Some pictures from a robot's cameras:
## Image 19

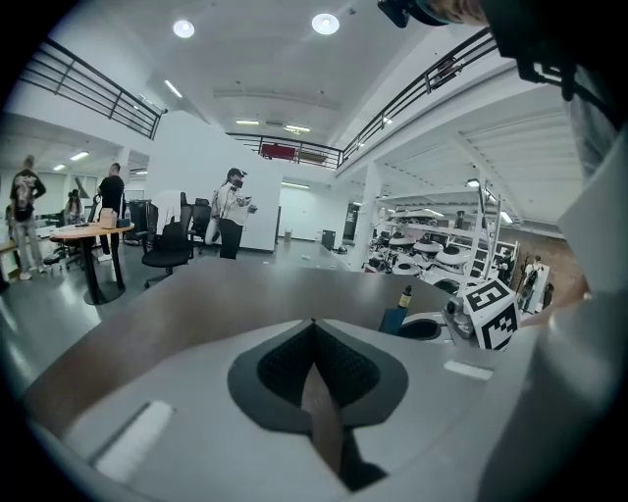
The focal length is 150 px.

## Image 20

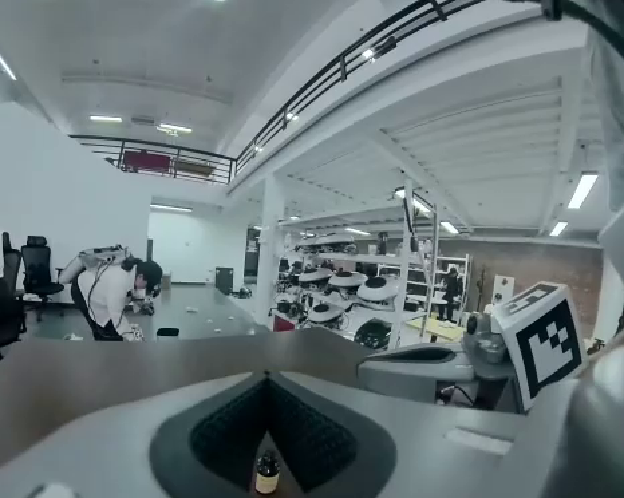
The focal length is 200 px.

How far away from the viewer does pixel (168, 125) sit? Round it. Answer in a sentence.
Pixel (168, 125) is at a depth of 5.4 meters.
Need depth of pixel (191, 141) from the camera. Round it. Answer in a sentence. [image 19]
In camera coordinates, pixel (191, 141) has a depth of 2.5 meters.
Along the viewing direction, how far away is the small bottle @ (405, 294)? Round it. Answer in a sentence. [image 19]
The camera is separated from the small bottle @ (405, 294) by 0.4 meters.
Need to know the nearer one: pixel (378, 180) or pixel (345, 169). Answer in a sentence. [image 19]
Of pixel (378, 180) and pixel (345, 169), nearest the camera position is pixel (378, 180).
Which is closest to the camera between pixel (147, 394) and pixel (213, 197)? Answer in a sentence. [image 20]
Looking at pixel (147, 394) and pixel (213, 197), what sits nearer the lens is pixel (147, 394).
